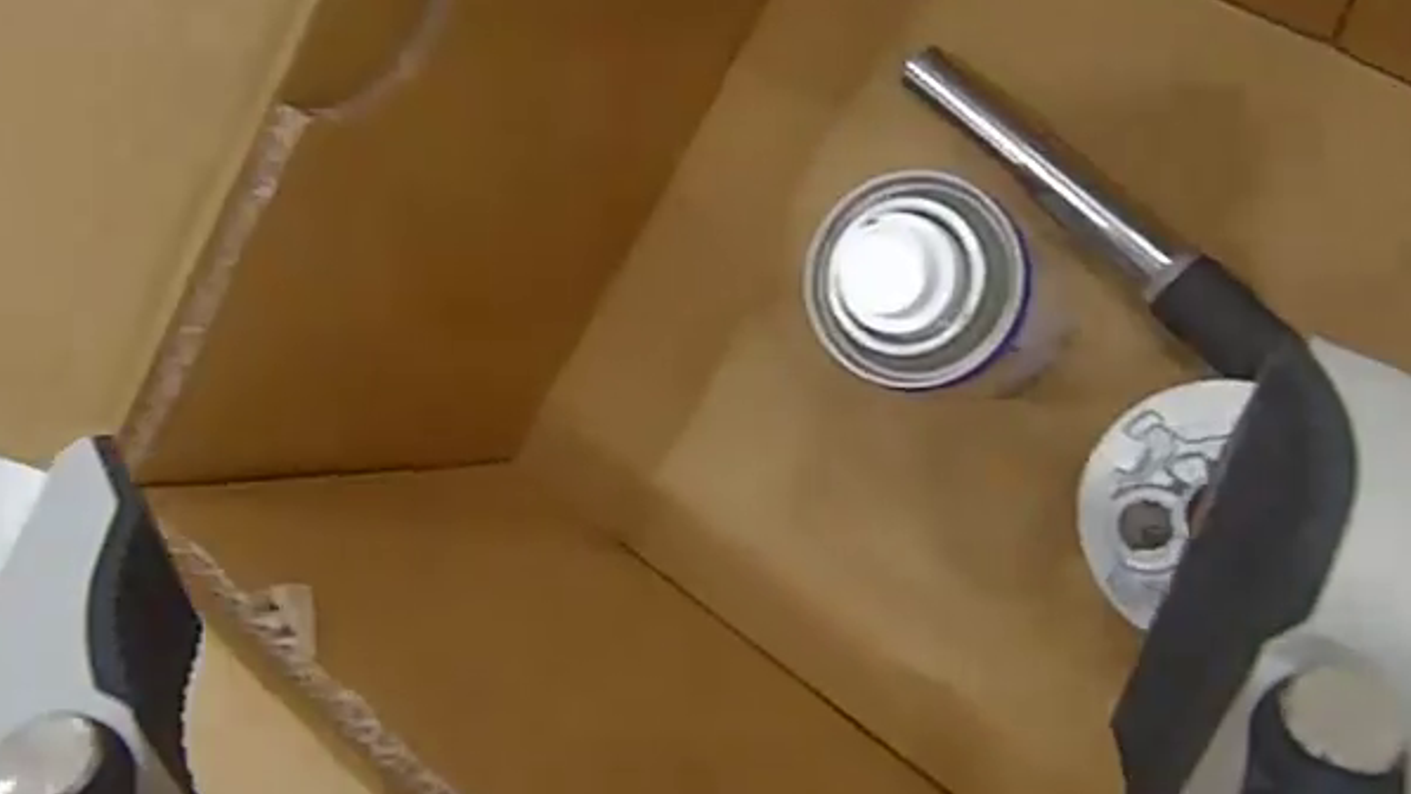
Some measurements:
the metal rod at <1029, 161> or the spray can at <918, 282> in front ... the spray can
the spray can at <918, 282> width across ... 5 cm
